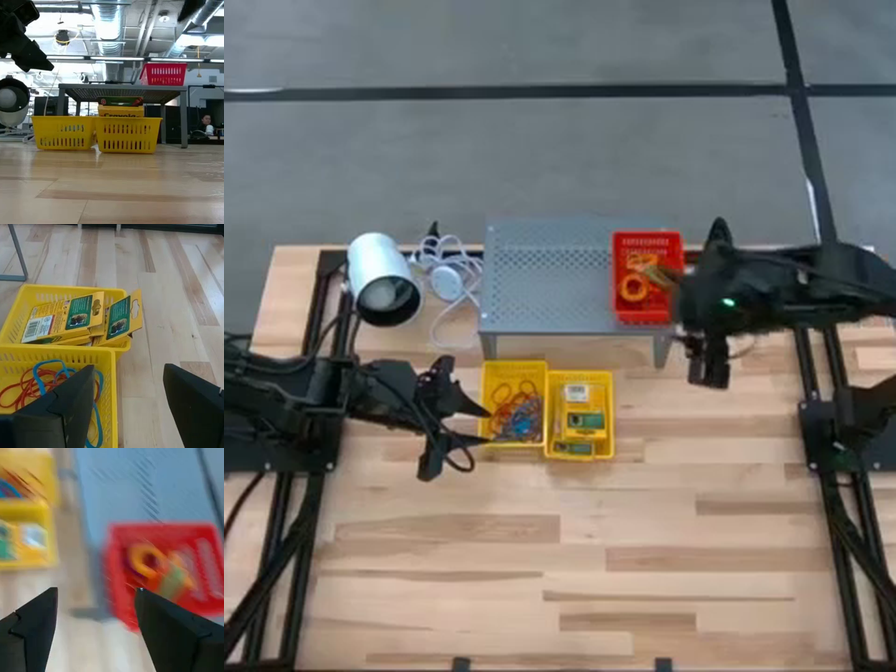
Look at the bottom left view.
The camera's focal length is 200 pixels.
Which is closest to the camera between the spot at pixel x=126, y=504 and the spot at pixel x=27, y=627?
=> the spot at pixel x=27, y=627
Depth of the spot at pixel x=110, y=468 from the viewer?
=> 0.504 m
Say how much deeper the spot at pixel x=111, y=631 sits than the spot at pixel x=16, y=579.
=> 0.060 m
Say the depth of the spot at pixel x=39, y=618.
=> 0.069 m
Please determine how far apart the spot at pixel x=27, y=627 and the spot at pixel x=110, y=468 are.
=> 0.509 m
